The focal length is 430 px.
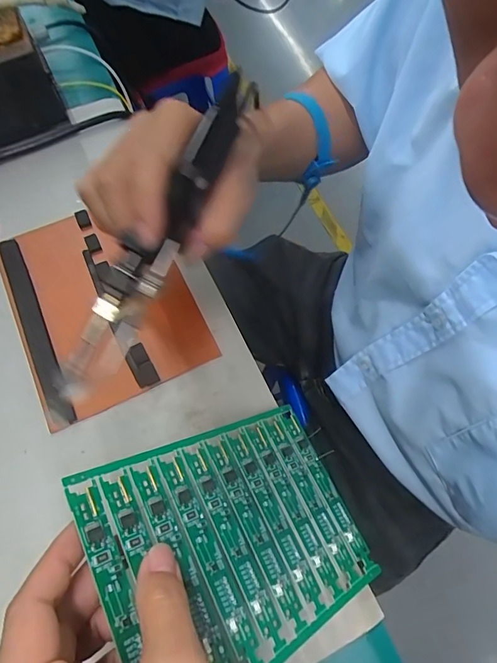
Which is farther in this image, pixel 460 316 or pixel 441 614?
pixel 441 614

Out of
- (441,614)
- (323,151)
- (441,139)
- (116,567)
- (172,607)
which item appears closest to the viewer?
(172,607)

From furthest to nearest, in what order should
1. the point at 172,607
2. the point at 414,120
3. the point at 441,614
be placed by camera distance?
the point at 441,614 > the point at 414,120 > the point at 172,607

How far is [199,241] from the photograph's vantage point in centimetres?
25.1

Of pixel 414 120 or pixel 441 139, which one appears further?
pixel 414 120

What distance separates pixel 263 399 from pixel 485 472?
0.155 metres

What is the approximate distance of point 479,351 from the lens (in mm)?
290

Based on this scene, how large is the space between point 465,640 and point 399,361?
0.913 m

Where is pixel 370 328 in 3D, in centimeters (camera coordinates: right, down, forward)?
(11.2, -0.3, 39.8)

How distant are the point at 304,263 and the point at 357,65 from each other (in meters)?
0.270

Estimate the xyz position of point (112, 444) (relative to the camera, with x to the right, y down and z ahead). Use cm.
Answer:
(-9.5, 7.9, 30.3)

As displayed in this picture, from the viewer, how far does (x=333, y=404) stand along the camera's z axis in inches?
20.38

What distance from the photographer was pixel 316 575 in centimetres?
25.2

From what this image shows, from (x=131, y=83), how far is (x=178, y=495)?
970 mm

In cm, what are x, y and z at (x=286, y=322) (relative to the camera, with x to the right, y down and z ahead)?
(5.0, -1.2, 57.0)

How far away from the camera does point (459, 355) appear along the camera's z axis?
0.312 metres

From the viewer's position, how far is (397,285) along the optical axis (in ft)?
1.177

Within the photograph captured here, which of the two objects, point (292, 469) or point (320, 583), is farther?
point (292, 469)

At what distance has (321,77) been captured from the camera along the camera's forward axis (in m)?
0.399

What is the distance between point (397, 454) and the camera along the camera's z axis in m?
0.419

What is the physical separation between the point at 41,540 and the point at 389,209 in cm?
36.1

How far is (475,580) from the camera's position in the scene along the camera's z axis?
0.976m

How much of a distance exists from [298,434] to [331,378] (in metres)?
0.128
